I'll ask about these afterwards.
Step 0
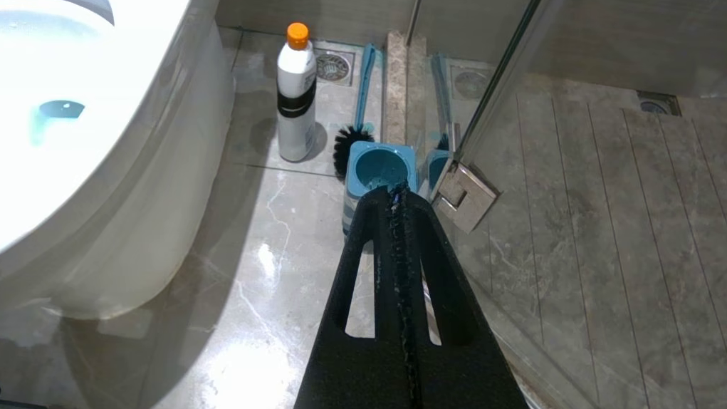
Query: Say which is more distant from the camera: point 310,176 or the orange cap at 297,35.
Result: point 310,176
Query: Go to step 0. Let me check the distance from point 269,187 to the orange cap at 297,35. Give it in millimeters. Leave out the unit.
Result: 277
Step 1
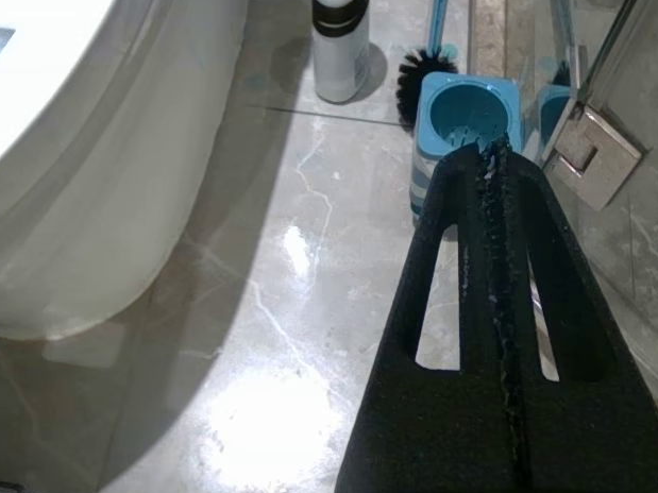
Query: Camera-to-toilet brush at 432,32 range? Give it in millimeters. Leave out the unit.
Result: 890
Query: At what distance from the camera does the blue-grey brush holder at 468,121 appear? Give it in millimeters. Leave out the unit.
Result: 706
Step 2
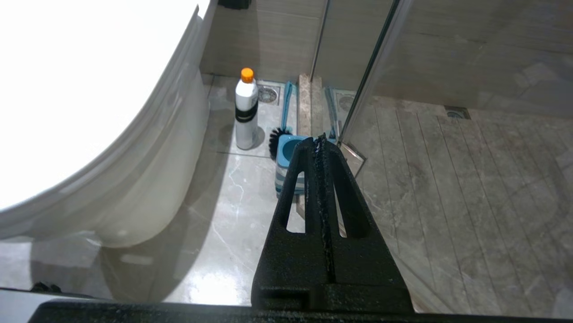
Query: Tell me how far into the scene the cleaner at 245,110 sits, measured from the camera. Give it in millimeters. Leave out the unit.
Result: 792
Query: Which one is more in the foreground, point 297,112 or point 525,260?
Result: point 525,260
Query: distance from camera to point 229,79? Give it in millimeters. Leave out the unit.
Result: 1074
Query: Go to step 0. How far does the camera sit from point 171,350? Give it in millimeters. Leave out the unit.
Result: 672
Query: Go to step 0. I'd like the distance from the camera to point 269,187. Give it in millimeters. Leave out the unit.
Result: 836
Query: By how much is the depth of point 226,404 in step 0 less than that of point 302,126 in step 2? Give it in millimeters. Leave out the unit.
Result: 302
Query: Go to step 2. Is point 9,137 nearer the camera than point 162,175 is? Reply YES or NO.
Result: YES
